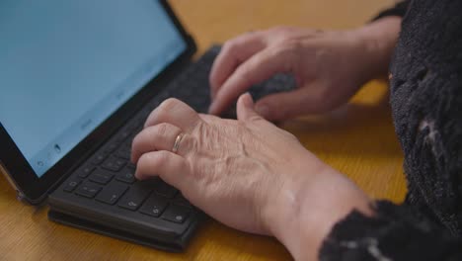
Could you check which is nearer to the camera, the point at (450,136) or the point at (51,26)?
point at (450,136)
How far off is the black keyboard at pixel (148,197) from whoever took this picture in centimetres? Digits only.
64.6
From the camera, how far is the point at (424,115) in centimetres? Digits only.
58.5
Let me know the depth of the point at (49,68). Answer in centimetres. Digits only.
69.5
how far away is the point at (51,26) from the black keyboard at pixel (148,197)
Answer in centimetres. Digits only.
19.4
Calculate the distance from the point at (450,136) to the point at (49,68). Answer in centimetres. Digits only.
36.4
